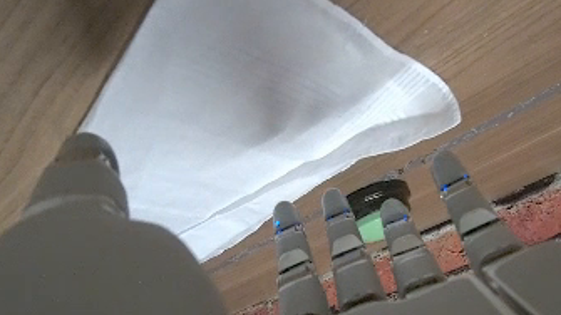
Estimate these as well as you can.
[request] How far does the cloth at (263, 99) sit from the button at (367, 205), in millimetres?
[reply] Approximately 196 mm.
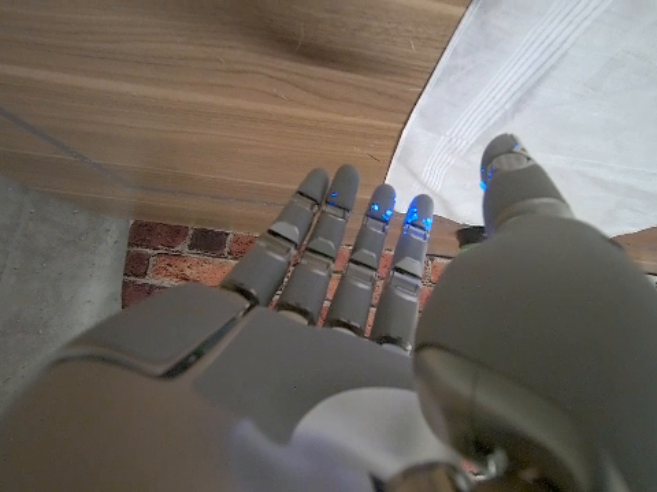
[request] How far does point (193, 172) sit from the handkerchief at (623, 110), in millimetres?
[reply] Approximately 460 mm.
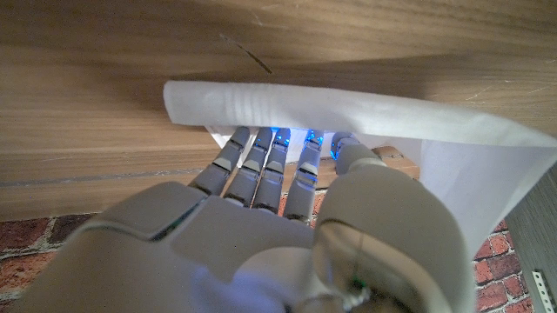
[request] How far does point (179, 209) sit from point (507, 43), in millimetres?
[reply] Approximately 211 mm.
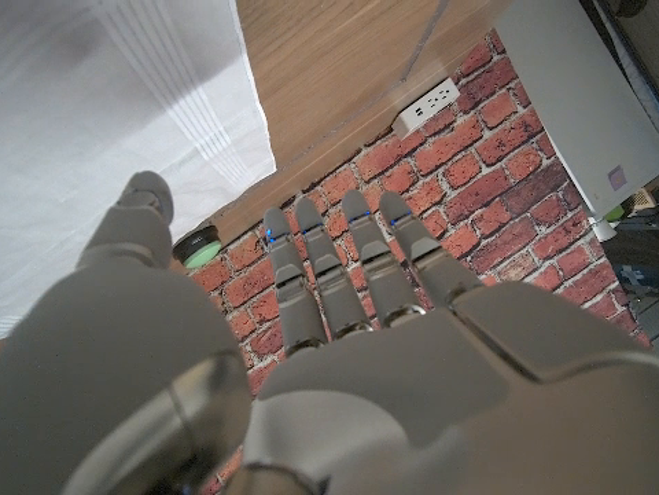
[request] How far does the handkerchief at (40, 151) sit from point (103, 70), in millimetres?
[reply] Approximately 60 mm.
